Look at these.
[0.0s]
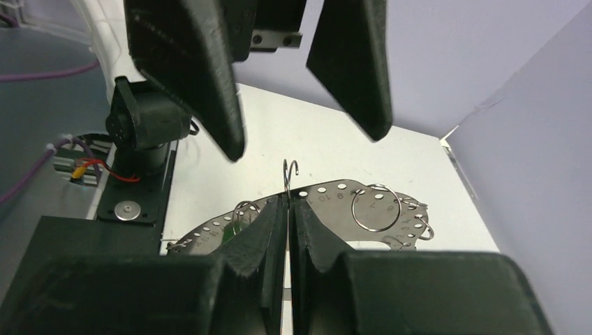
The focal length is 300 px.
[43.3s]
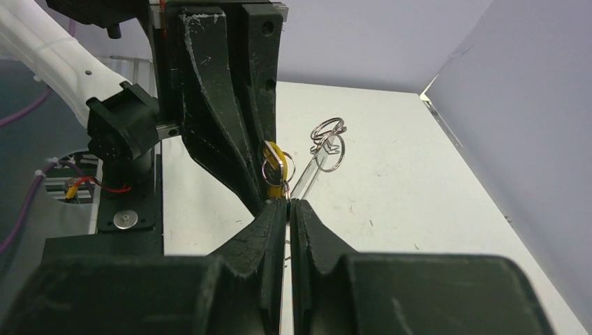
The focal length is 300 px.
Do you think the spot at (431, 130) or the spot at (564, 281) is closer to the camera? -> the spot at (564, 281)
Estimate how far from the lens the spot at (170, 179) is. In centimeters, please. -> about 48 cm
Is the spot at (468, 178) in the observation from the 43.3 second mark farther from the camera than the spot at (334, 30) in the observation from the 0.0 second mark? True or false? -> true
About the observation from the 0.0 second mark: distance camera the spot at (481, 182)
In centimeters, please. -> about 79 cm
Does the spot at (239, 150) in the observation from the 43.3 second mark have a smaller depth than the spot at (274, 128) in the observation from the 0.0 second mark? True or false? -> true
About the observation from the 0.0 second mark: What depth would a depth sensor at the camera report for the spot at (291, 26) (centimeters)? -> about 18 cm
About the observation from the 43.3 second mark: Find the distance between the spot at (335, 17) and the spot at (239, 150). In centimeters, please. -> about 59 cm
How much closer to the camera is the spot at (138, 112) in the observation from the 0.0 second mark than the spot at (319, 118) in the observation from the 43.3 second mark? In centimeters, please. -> 36 cm
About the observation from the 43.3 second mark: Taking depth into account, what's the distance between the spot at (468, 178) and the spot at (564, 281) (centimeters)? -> about 27 cm
